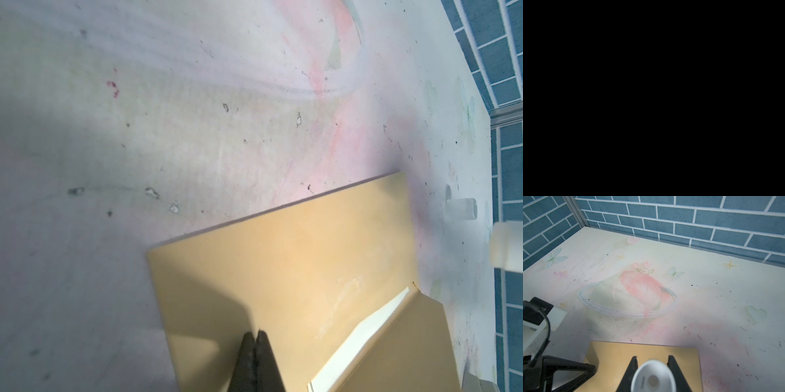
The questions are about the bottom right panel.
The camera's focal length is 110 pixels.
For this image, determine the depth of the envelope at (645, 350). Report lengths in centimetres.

Roughly 21.2 cm.

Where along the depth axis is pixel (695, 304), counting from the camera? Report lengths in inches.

I'd estimate 10.1 in.

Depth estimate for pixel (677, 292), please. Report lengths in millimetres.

Depth: 280 mm.

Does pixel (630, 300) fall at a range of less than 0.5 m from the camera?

yes

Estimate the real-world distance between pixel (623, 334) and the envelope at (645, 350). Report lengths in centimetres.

It comes to 5.9 cm.

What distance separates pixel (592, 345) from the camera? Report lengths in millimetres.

Maybe 229 mm.

